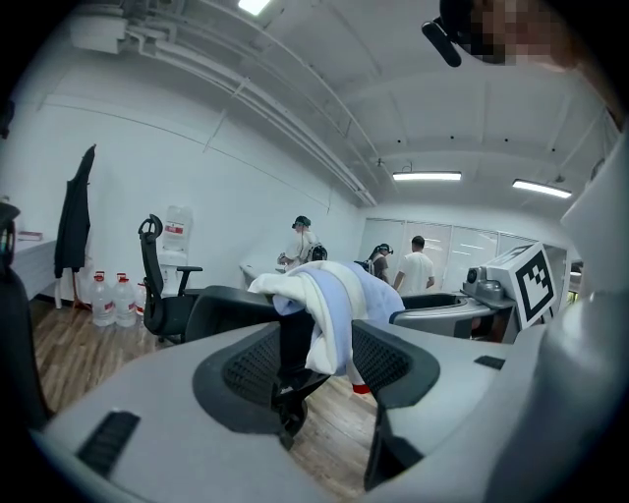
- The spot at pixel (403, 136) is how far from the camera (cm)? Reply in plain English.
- From the lens, the spot at pixel (403, 136) is about 209.0 cm away.
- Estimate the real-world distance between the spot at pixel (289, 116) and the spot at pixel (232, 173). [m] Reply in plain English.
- The segment joining the spot at pixel (289, 116) and the spot at pixel (232, 173) has a length of 0.967 m.
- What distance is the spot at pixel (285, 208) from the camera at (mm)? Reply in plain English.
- The depth of the spot at pixel (285, 208) is 2254 mm.
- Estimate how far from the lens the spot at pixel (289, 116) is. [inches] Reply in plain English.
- The distance between the lens and the spot at pixel (289, 116) is 54.3 in.
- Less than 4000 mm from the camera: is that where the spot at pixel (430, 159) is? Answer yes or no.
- Yes.
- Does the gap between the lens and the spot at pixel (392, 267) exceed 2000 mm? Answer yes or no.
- Yes.
